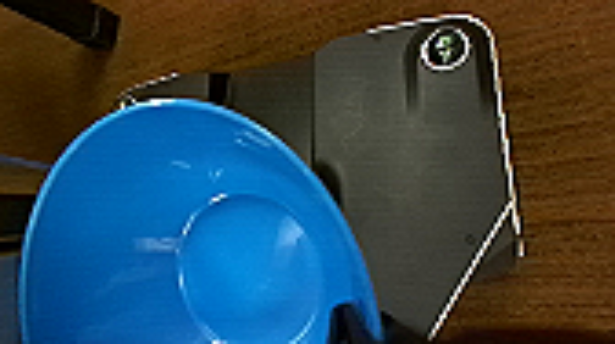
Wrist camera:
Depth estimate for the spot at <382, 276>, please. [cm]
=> 39.5cm.
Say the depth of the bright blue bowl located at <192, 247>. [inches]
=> 7.3in.
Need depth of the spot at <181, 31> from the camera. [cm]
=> 82.6cm.
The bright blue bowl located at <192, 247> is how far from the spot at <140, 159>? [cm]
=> 5.7cm.
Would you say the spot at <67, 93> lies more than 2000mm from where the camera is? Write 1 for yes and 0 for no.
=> 0
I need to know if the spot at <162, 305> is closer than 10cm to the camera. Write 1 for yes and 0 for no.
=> 0
